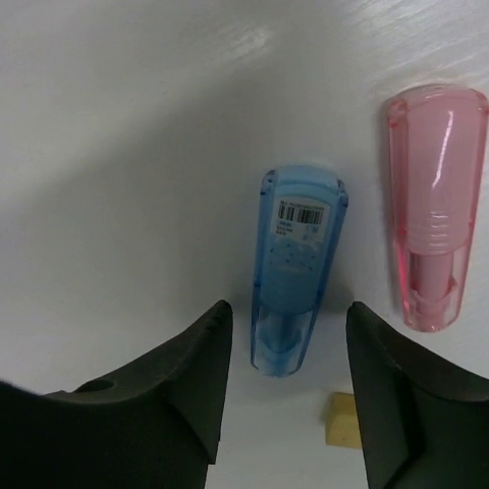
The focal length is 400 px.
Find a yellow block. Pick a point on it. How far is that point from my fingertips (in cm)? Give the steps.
Where the fingertips would meet: pixel (288, 310), depth ~ 14.9 cm
Yellow block: pixel (342, 428), depth ~ 16.9 cm
Ahead = object depth - fingertip depth = 16.9 - 14.9 = 2.0 cm
Right of the fingertips ~ 2.3 cm
Down from the fingertips ~ 5.3 cm
Total distance = sqrt(ahead**2 + right**2 + down**2) = sqrt(2.0**2 + 2.3**2 + 5.3**2) = 6.1 cm
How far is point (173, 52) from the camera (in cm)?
10.8
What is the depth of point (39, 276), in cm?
14.5
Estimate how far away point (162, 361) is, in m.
0.089
